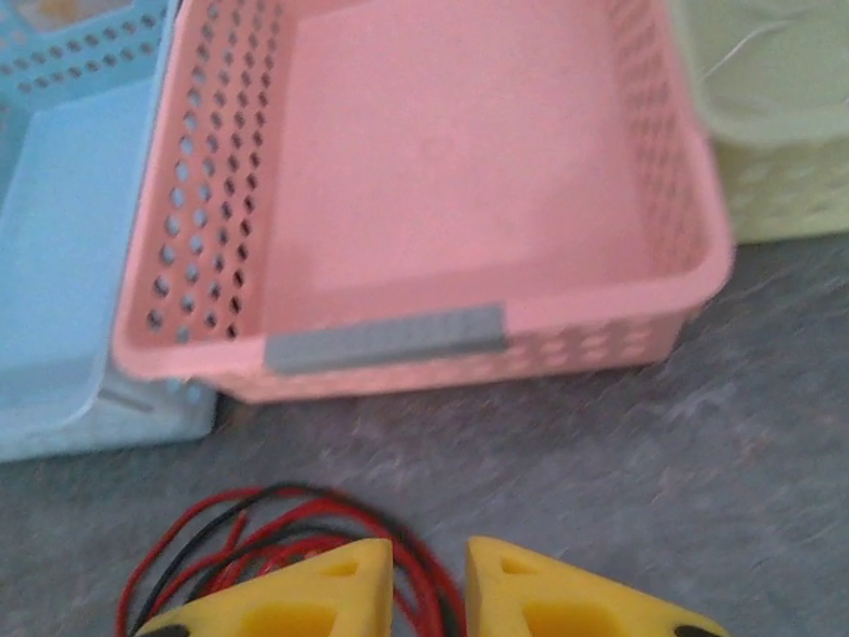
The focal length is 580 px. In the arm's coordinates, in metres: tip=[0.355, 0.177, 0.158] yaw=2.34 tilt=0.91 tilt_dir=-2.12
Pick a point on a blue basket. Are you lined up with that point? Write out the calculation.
Blue basket: pixel (40, 425)
Where the gripper would land if lowered straight down: (545, 586)
Offset right in the image ≈ -0.164 m
Offset up in the image ≈ 0.052 m
Image right, in the arm's axes = (cos(yaw), sin(yaw)) = (cos(2.34), sin(2.34)) = (-0.696, 0.718)
Image up, in the arm's axes = (-sin(yaw), cos(yaw)) = (-0.718, -0.696)
Move = offset right · image right + offset up · image up = -0.164 · (-0.696, 0.718) + 0.052 · (-0.718, -0.696) = (0.077, -0.154) m
New position = tip + move = (0.355, 0.177) + (0.077, -0.154) = (0.432, 0.023) m
Length of the move = √(0.077² + (-0.154)²) = 0.172 m
Lined up (within 0.02 m)? 0.172 ≥ 0.02, so no
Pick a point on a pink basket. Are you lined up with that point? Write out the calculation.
Pink basket: pixel (584, 344)
Where the gripper would land if lowered straight down: (545, 586)
Offset right in the image ≈ 0.025 m
Offset up in the image ≈ 0.080 m
Image right, in the arm's axes = (cos(yaw), sin(yaw)) = (cos(2.34), sin(2.34)) = (-0.696, 0.718)
Image up, in the arm's axes = (-sin(yaw), cos(yaw)) = (-0.718, -0.696)
Move = offset right · image right + offset up · image up = 0.025 · (-0.696, 0.718) + 0.080 · (-0.718, -0.696) = (-0.075, -0.038) m
New position = tip + move = (0.355, 0.177) + (-0.075, -0.038) = (0.280, 0.139) m
Length of the move = √((-0.075)² + (-0.038)²) = 0.084 m
Lined up (within 0.02 m)? 0.084 ≥ 0.02, so no
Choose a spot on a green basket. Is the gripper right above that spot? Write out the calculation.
Green basket: pixel (807, 190)
Where the gripper would land if lowered straight down: (545, 586)
Offset right in the image ≈ 0.107 m
Offset up in the image ≈ 0.128 m
Image right, in the arm's axes = (cos(yaw), sin(yaw)) = (cos(2.34), sin(2.34)) = (-0.696, 0.718)
Image up, in the arm's axes = (-sin(yaw), cos(yaw)) = (-0.718, -0.696)
Move = offset right · image right + offset up · image up = 0.107 · (-0.696, 0.718) + 0.128 · (-0.718, -0.696) = (-0.166, -0.012) m
New position = tip + move = (0.355, 0.177) + (-0.166, -0.012) = (0.189, 0.165) m
Length of the move = √((-0.166)² + (-0.012)²) = 0.166 m
Lined up (within 0.02 m)? 0.166 ≥ 0.02, so no
